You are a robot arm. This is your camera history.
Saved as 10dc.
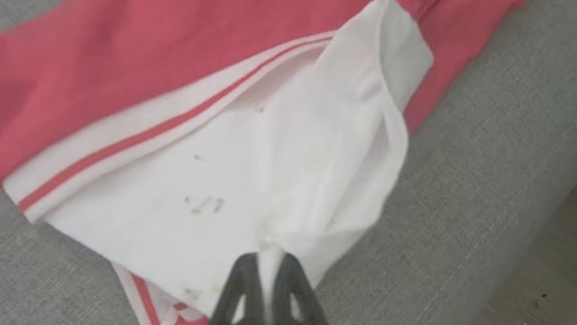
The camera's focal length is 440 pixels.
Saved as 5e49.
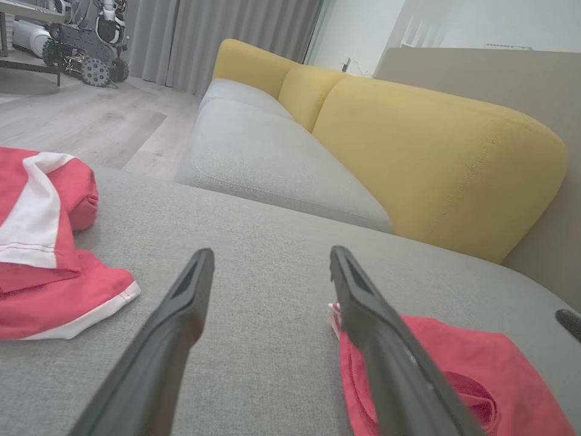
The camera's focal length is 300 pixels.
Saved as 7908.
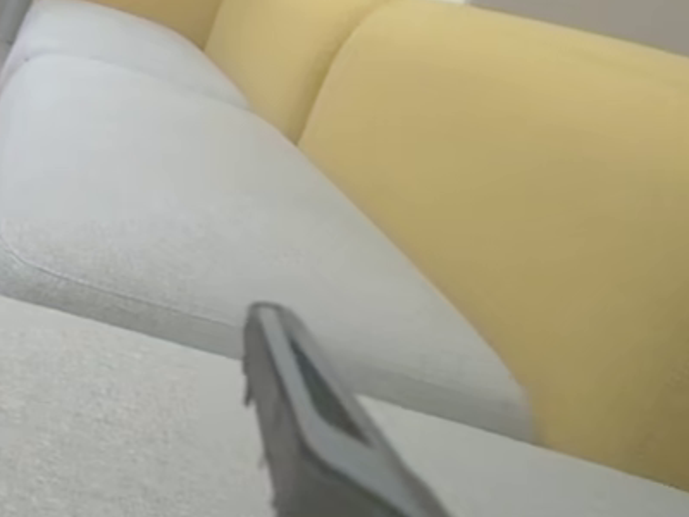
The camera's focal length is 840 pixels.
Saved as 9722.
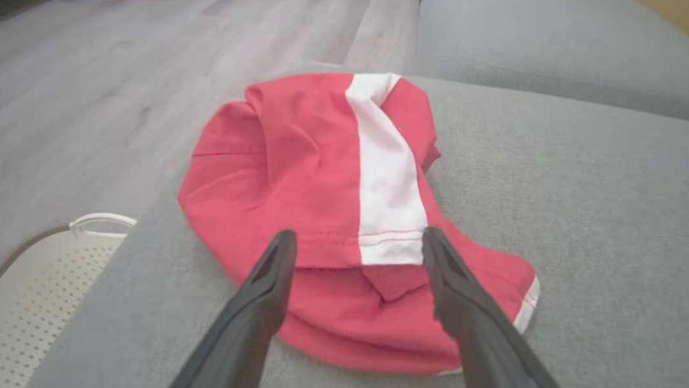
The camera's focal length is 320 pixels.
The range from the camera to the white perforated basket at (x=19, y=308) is 43.9 centimetres.
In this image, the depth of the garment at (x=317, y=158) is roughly 18.2 centimetres.
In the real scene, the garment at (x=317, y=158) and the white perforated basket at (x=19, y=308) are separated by 54.9 centimetres, point to point.
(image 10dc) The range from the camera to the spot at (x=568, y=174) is 24.8 centimetres.
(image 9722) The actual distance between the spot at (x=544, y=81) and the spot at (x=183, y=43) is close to 127.2 centimetres.
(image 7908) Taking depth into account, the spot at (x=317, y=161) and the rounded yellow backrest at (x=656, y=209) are 85.9 centimetres apart.
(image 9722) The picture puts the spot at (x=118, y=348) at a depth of 16.5 centimetres.
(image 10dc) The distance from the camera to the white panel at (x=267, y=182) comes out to 15.1 centimetres.
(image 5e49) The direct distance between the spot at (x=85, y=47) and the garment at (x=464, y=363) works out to 311.5 centimetres.
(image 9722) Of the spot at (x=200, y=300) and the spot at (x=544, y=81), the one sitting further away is the spot at (x=544, y=81).
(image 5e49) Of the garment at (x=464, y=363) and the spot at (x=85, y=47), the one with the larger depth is the spot at (x=85, y=47).
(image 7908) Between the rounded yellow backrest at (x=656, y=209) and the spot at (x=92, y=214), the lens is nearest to the spot at (x=92, y=214).
